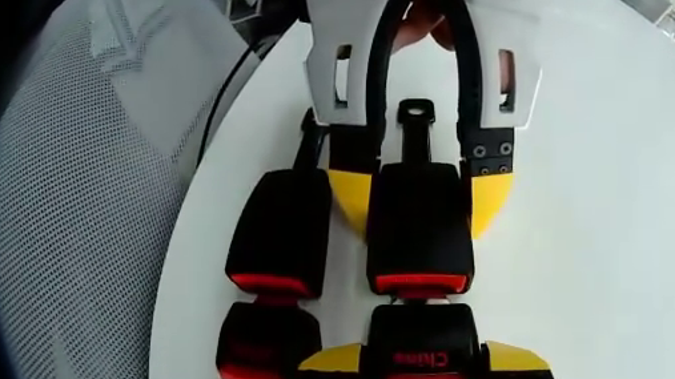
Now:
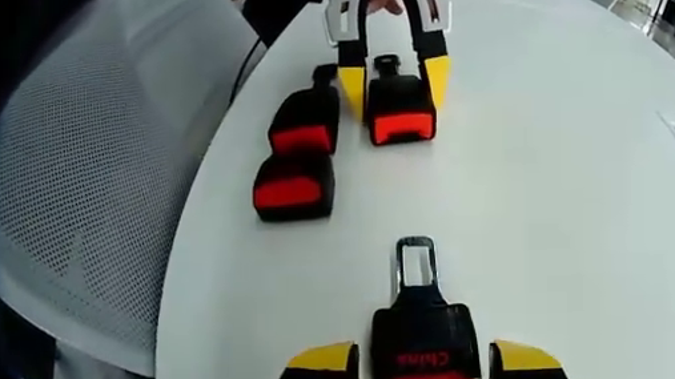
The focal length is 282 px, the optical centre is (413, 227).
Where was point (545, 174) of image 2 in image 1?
[600, 332]
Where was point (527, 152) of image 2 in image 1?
[587, 294]
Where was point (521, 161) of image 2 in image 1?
[576, 313]
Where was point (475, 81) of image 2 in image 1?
[531, 150]
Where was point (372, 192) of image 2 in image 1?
hidden
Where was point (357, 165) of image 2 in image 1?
[351, 318]
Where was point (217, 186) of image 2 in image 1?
[180, 301]
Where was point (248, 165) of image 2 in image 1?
[212, 278]
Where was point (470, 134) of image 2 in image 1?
[518, 265]
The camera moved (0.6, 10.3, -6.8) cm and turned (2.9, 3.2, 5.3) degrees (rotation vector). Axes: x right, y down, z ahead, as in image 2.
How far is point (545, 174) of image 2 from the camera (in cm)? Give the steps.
In image 1: (600, 332)
Lens distortion: too large to triangulate
Depth: about 20.6 cm
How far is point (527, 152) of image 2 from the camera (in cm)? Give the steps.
In image 1: (587, 294)
Lens distortion: too large to triangulate
Depth: about 21.8 cm
